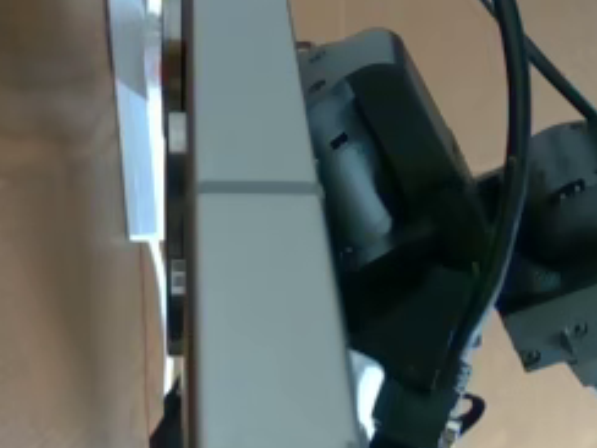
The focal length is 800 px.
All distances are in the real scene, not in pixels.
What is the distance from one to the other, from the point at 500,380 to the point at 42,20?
29.80 inches

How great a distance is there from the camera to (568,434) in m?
1.008

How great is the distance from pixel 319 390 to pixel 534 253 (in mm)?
212

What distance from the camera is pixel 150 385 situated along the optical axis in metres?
0.628

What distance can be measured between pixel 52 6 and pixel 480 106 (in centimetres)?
62.3

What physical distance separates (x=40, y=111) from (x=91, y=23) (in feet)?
0.398

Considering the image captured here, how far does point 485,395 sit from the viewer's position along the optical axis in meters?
1.007

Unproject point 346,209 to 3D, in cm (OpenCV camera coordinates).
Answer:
(1.5, -0.4, 25.6)

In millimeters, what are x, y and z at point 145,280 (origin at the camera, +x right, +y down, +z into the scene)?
(-124, 46, 634)

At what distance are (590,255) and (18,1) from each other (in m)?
0.302

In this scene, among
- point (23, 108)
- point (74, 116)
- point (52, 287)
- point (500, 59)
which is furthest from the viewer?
point (500, 59)

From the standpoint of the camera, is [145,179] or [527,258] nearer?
[527,258]

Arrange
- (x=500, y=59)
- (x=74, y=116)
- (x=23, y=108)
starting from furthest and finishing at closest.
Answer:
1. (x=500, y=59)
2. (x=74, y=116)
3. (x=23, y=108)

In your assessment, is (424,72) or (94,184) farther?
(424,72)

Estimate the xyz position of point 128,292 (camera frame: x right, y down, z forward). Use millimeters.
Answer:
(-127, 51, 583)

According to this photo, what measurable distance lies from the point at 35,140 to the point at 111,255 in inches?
5.66

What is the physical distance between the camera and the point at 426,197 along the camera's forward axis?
0.857 ft

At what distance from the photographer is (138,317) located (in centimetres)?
60.3

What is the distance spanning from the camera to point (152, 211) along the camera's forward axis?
1.908 ft

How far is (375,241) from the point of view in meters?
0.260

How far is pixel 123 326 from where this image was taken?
0.563m

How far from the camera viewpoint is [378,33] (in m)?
0.255

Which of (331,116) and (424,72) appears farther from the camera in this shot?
(424,72)
